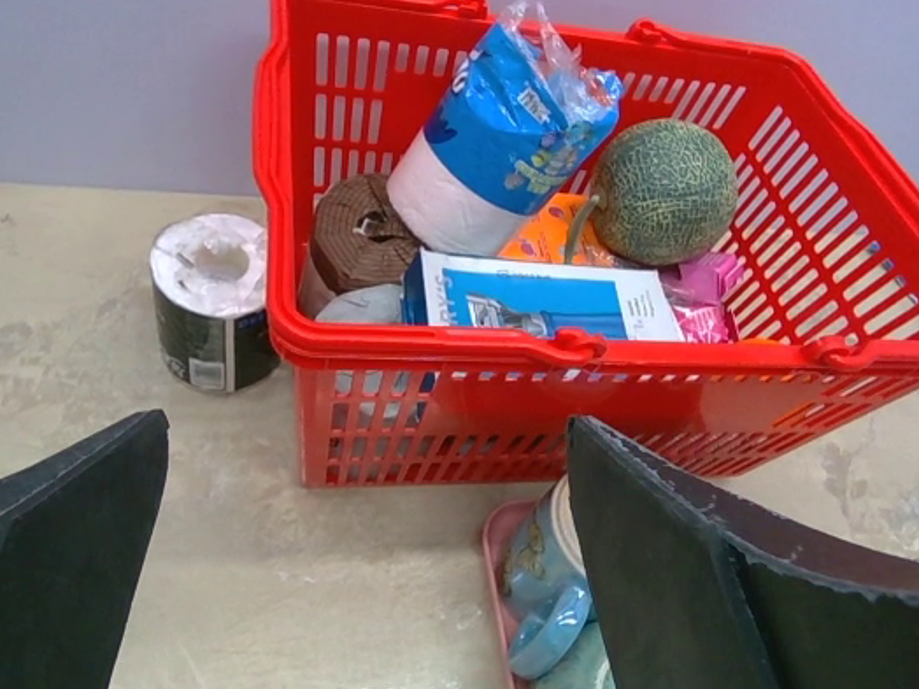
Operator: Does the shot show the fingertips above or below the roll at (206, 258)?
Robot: below
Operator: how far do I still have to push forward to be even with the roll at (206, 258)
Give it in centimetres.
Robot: 27.8 centimetres
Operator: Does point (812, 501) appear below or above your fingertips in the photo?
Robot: below
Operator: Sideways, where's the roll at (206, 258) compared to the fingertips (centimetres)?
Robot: left by 13.0 centimetres
